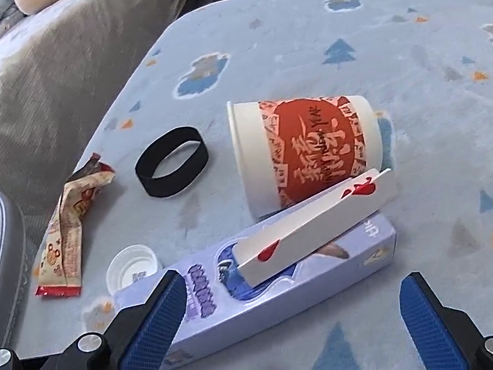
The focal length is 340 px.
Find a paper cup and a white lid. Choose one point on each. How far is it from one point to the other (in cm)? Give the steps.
Paper cup: pixel (294, 147), depth ~ 17.5 cm
White lid: pixel (135, 262), depth ~ 21.0 cm
Difference in the image plane ~ 13.0 cm
Depth difference = 21.0 - 17.5 = 3.5 cm
Distance = sqrt(difference in the image plane**2 + depth difference**2) = sqrt(13.0**2 + 3.5**2) = 13.5 cm
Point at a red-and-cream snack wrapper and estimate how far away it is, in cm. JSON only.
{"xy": [61, 257], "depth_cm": 20.5}
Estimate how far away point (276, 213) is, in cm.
17.8
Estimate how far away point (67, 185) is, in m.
0.220
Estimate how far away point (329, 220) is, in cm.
15.6
